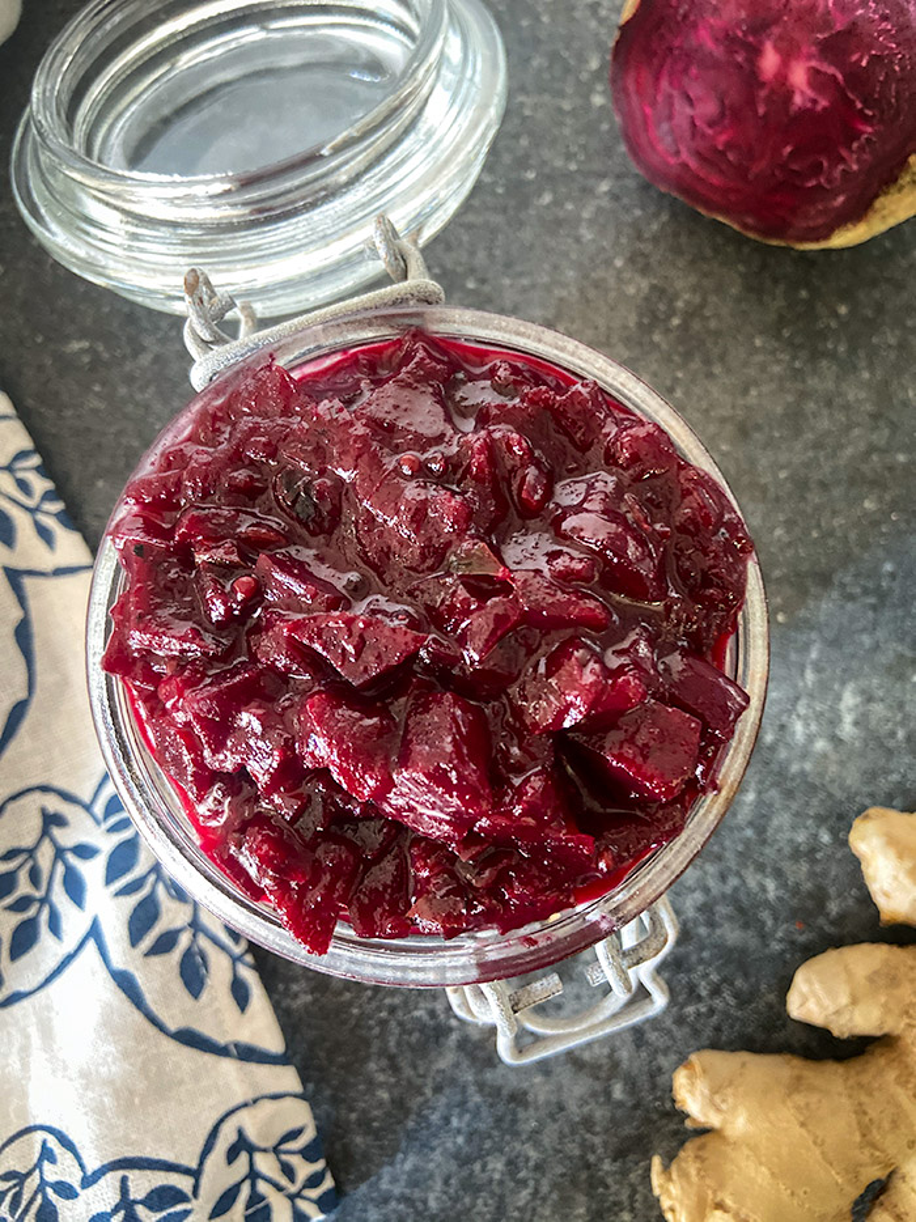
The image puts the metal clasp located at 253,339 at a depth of 24.7 cm.
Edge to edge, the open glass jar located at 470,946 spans 9.8 cm.
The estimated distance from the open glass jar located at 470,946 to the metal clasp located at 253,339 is 9.7 cm.
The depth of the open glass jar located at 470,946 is 23.2 cm.
